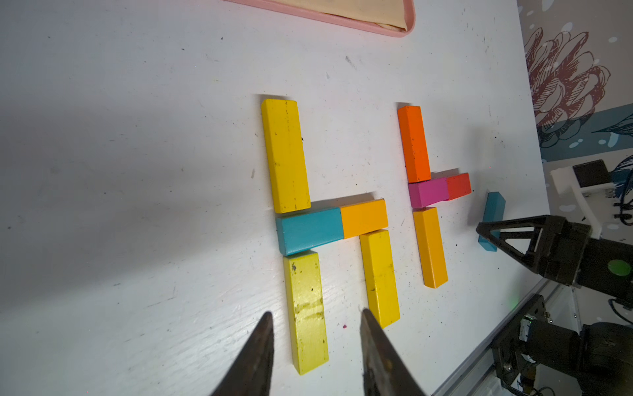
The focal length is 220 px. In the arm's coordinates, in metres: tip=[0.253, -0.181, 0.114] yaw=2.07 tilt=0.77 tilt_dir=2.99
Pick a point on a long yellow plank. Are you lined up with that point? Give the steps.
Long yellow plank: at (374, 241)
Spot straight below the gripper: (252, 273)
Offset right in the picture ≈ 0.122 m
Offset up in the picture ≈ 0.020 m
Picture right, in the arm's axes = (cos(yaw), sin(yaw)) = (cos(2.07), sin(2.07)) = (-0.479, 0.878)
Picture up, in the arm's axes = (-sin(yaw), cos(yaw)) = (-0.878, -0.479)
Move = offset right × picture right + offset up × picture up = 0.122 × (-0.479, 0.878) + 0.020 × (-0.878, -0.479) = (-0.076, 0.098) m
New position = tip + move = (0.253, -0.181) + (-0.076, 0.098) = (0.177, -0.083) m
Length of the move = √((-0.076)² + 0.098²) = 0.124 m
Lined up (within 0.02 m)? 0.124 ≥ 0.02, so no
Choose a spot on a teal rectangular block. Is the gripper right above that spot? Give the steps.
Teal rectangular block: at (304, 231)
Spot straight below the gripper: (252, 273)
Offset right in the picture ≈ 0.040 m
Offset up in the picture ≈ 0.031 m
Picture right, in the arm's axes = (cos(yaw), sin(yaw)) = (cos(2.07), sin(2.07)) = (-0.479, 0.878)
Picture up, in the arm's axes = (-sin(yaw), cos(yaw)) = (-0.878, -0.479)
Move = offset right × picture right + offset up × picture up = 0.040 × (-0.479, 0.878) + 0.031 × (-0.878, -0.479) = (-0.046, 0.020) m
New position = tip + move = (0.253, -0.181) + (-0.046, 0.020) = (0.207, -0.161) m
Length of the move = √((-0.046)² + 0.020²) = 0.050 m
Lined up (within 0.02 m)? 0.050 ≥ 0.02, so no
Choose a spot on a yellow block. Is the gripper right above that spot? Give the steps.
Yellow block: at (280, 112)
Spot straight below the gripper: (252, 273)
Offset right in the picture ≈ 0.015 m
Offset up in the picture ≈ 0.126 m
Picture right, in the arm's axes = (cos(yaw), sin(yaw)) = (cos(2.07), sin(2.07)) = (-0.479, 0.878)
Picture up, in the arm's axes = (-sin(yaw), cos(yaw)) = (-0.878, -0.479)
Move = offset right × picture right + offset up × picture up = 0.015 × (-0.479, 0.878) + 0.126 × (-0.878, -0.479) = (-0.118, -0.047) m
New position = tip + move = (0.253, -0.181) + (-0.118, -0.047) = (0.135, -0.228) m
Length of the move = √((-0.118)² + (-0.047)²) = 0.127 m
Lined up (within 0.02 m)? 0.127 ≥ 0.02, so no
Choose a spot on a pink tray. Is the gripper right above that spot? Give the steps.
Pink tray: at (383, 30)
Spot straight below the gripper: (252, 273)
Offset right in the picture ≈ 0.145 m
Offset up in the picture ≈ 0.253 m
Picture right, in the arm's axes = (cos(yaw), sin(yaw)) = (cos(2.07), sin(2.07)) = (-0.479, 0.878)
Picture up, in the arm's axes = (-sin(yaw), cos(yaw)) = (-0.878, -0.479)
Move = offset right × picture right + offset up × picture up = 0.145 × (-0.479, 0.878) + 0.253 × (-0.878, -0.479) = (-0.292, 0.006) m
New position = tip + move = (0.253, -0.181) + (-0.292, 0.006) = (-0.039, -0.175) m
Length of the move = √((-0.292)² + 0.006²) = 0.292 m
Lined up (within 0.02 m)? 0.292 ≥ 0.02, so no
